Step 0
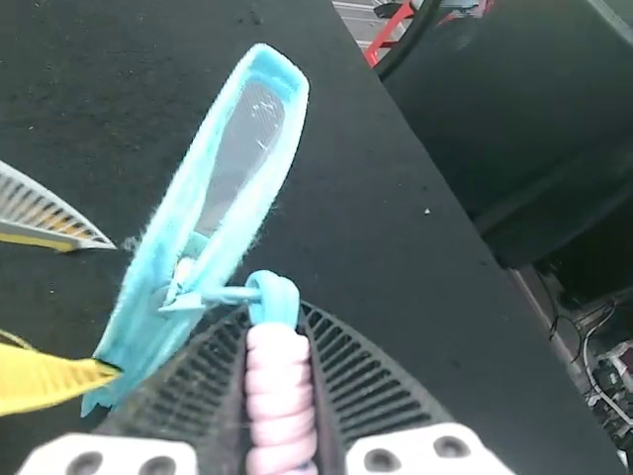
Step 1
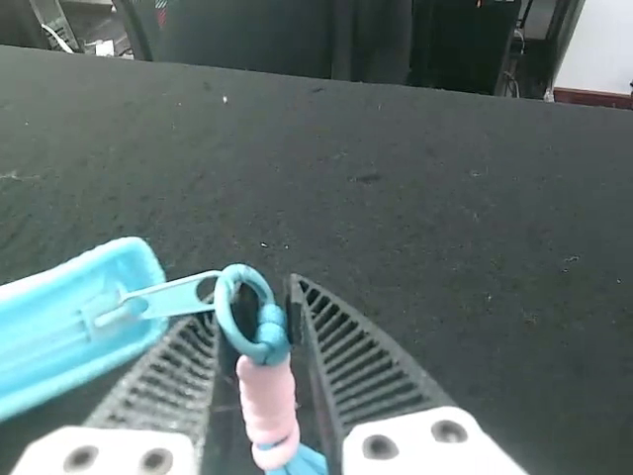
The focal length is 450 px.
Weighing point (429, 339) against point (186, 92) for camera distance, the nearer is point (429, 339).
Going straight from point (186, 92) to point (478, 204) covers 27.9 centimetres.
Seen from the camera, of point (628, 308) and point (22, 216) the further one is point (22, 216).
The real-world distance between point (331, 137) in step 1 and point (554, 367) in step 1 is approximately 21.5 centimetres.
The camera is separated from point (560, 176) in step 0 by 62.8 centimetres.
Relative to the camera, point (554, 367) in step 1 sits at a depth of 21.2 centimetres.
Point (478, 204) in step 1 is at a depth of 28.4 centimetres.
